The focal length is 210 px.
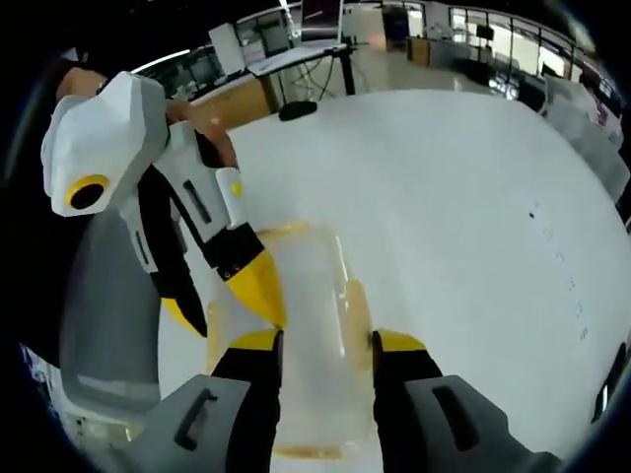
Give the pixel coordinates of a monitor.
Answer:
[320,15]

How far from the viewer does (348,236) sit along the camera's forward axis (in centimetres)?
24.1

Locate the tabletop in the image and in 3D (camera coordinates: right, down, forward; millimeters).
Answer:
(463, 207), at (183, -43, 229)

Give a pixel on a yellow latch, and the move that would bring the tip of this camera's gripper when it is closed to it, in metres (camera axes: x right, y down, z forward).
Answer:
(357, 305), offset (0.021, 0.009, 0.069)

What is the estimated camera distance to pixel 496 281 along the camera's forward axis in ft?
0.559

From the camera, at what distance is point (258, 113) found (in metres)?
1.553

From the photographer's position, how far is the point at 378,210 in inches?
9.95

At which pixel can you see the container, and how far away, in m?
(306, 325), 0.196 m

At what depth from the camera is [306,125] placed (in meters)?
0.417

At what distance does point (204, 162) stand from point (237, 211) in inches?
1.52

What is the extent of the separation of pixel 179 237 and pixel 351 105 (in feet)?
1.598

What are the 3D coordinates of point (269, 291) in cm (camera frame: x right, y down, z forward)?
(-3.0, 2.9, 11.2)

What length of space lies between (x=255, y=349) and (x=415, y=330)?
152mm

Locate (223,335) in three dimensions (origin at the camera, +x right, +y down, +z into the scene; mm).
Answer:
(-117, 111, 205)

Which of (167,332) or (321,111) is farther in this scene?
(321,111)

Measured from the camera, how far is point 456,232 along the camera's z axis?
0.700 ft

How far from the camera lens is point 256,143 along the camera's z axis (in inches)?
16.60

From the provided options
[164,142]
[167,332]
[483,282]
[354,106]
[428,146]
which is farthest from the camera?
[354,106]

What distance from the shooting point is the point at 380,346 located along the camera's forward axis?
8.9cm

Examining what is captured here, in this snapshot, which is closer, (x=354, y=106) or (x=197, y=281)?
(x=197, y=281)

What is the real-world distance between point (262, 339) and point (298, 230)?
18.2 centimetres
